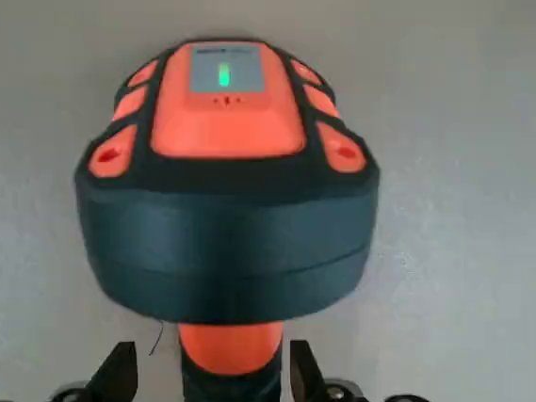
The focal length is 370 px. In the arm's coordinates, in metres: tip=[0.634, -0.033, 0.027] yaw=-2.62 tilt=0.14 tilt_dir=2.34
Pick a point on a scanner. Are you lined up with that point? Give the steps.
Scanner: at (226, 176)
Spot straight below the gripper: (215, 351)
Error right in the image ≈ 0.006 m
Error up in the image ≈ 0.084 m
Image right, in the arm's axes = (cos(yaw), sin(yaw)) = (cos(-2.62), sin(-2.62)) = (-0.867, -0.498)
Image up, in the arm's axes = (-sin(yaw), cos(yaw)) = (0.498, -0.867)
Move = error right · image right + error up · image up = 0.006 · (-0.867, -0.498) + 0.084 · (0.498, -0.867) = (0.037, -0.076) m
Goal = tip + move = (0.634, -0.033) + (0.037, -0.076) = (0.671, -0.109) m
Distance to move = √(0.037² + (-0.076)²) = 0.085 m
Lined up (within 0.02 m)? 0.085 ≥ 0.02, so no
